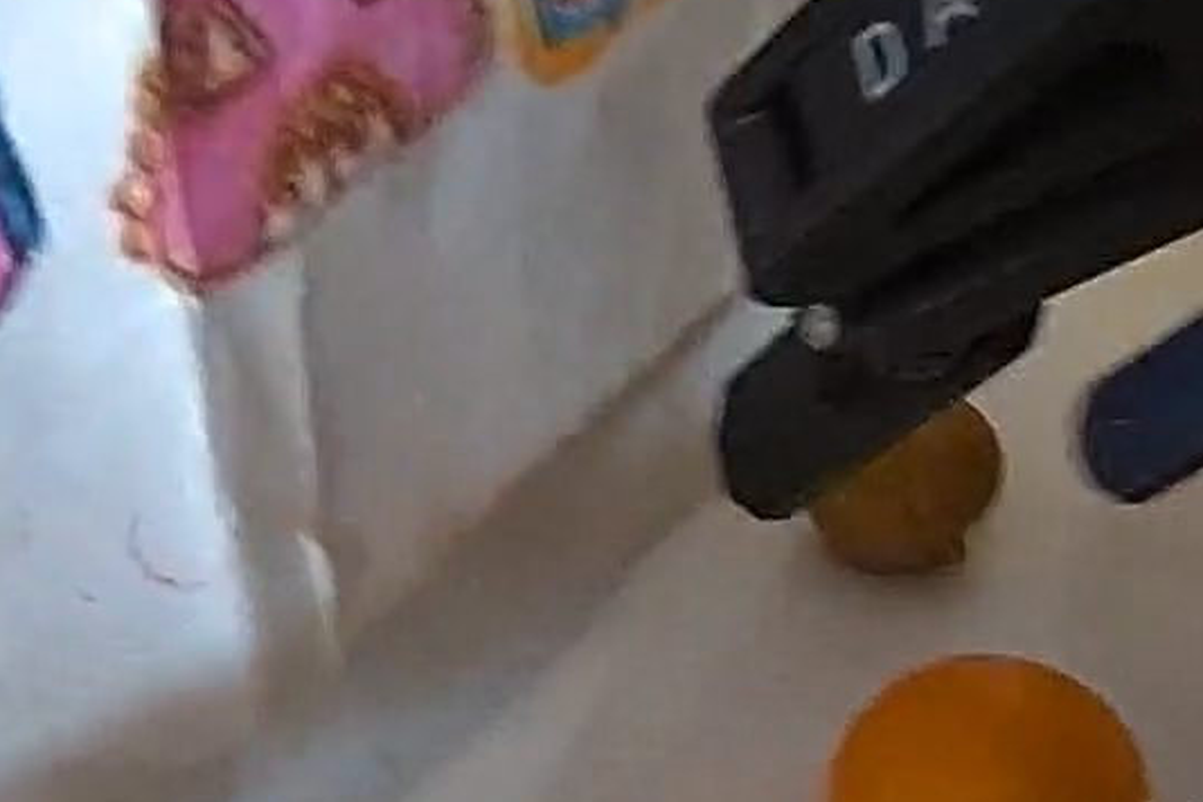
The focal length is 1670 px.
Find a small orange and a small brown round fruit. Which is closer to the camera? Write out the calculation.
Small orange: at (990, 791), depth ≈ 16.6 cm
Small brown round fruit: at (902, 517), depth ≈ 22.5 cm
Depths: 16.6 < 22.5
Answer: small orange
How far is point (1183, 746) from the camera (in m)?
0.203
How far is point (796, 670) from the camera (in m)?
0.216
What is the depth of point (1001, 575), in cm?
23.5
